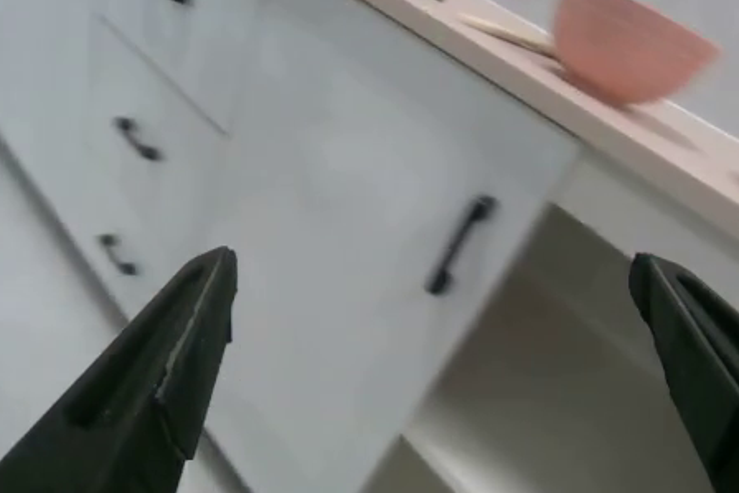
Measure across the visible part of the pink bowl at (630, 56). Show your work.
Physical span ≈ 12.2 cm
Endpoints: (554, 18), (684, 83)
Span in the image = √((684 - 554)² + (83 - 18)²) = 145 px
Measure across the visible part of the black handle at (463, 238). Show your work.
Physical span ≈ 10.3 cm
Endpoints: (431, 294), (489, 196)
Span in the image = √((489 - 431)² + (294 - 196)²) = 114 px
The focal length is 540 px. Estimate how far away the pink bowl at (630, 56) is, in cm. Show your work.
Depth = focal length × physical span / span in the image = 540 × 12.2 / 145 = 45.4 cm
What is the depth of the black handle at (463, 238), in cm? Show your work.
Depth = focal length × physical span / span in the image = 540 × 10.3 / 114 = 48.8 cm
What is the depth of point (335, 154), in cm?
56.0
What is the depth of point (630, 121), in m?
0.44
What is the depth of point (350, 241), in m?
0.57
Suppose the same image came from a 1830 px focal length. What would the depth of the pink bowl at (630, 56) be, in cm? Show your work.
Depth = focal length × physical span / span in the image = 1830 × 12.2 / 145 = 154.0 cm
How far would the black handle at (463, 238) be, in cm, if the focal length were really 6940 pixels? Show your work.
Depth = focal length × physical span / span in the image = 6940 × 10.3 / 114 = 627.0 cm
